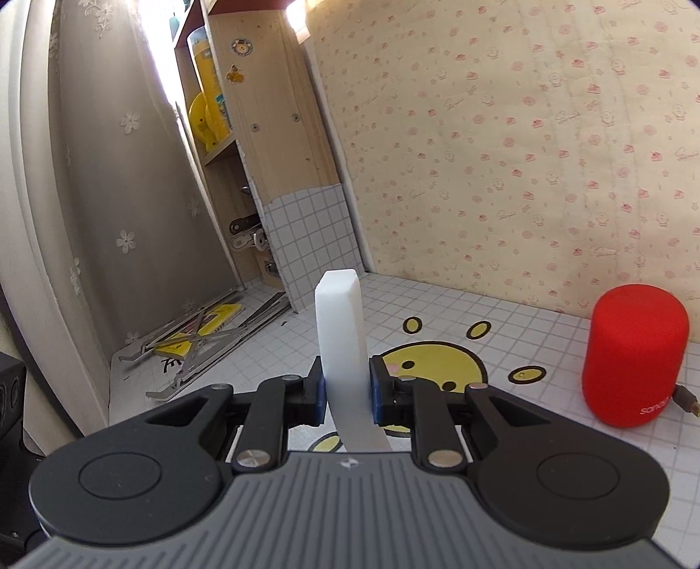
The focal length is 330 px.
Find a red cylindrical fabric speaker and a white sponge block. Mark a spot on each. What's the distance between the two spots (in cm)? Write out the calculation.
Red cylindrical fabric speaker: pixel (616, 378), depth ≈ 14.4 cm
White sponge block: pixel (339, 301), depth ≈ 10.8 cm
Gap in the image plane ≈ 17.3 cm
Depth gap = 14.4 - 10.8 = 3.6 cm
Distance = √(gap in the image plane² + depth gap²) = √(17.3² + 3.6²) = 17.7 cm
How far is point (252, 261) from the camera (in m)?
0.608
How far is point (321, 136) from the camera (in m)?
0.437
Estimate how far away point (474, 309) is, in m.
0.349
